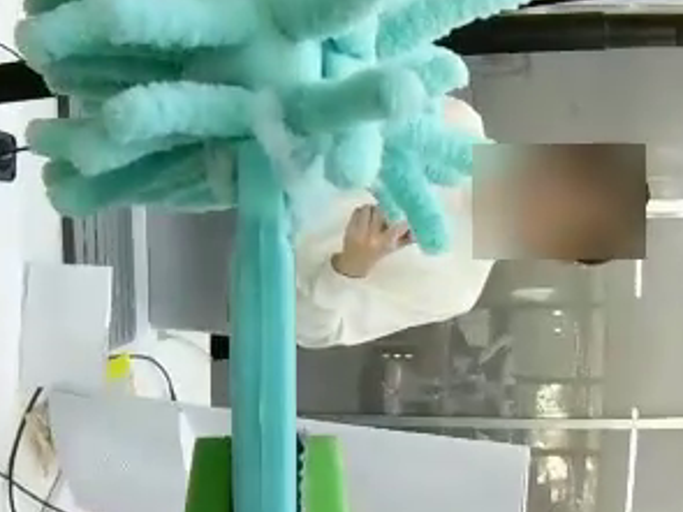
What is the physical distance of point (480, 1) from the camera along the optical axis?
134 millimetres

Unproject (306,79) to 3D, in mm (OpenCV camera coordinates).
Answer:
(-5, -25, 119)

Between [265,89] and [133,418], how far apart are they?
51.2cm

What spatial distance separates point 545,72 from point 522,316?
29.19 inches

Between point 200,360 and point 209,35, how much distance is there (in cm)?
98.7

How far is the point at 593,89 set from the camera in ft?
8.122

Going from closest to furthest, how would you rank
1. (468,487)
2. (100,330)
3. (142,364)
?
1. (468,487)
2. (100,330)
3. (142,364)

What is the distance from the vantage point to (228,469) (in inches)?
5.24

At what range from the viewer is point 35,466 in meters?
0.768

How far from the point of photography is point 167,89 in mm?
110

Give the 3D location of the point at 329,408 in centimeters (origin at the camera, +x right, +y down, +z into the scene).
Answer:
(-3.0, 49.2, 268.5)

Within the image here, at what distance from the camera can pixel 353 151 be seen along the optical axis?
12.2cm

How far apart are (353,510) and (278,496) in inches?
18.41

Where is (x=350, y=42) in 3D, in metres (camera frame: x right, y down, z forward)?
(0.002, -0.032, 0.124)

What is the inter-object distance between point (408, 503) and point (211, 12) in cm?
49.4

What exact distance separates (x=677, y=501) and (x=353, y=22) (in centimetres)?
272.5

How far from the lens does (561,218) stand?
1.478 m

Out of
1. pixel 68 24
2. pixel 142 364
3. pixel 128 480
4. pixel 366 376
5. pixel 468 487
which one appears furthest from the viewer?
pixel 366 376

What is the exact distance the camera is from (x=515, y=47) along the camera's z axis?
1.275ft

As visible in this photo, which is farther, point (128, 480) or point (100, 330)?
point (100, 330)

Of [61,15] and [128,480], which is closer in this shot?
[61,15]

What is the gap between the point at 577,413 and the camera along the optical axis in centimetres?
253.5
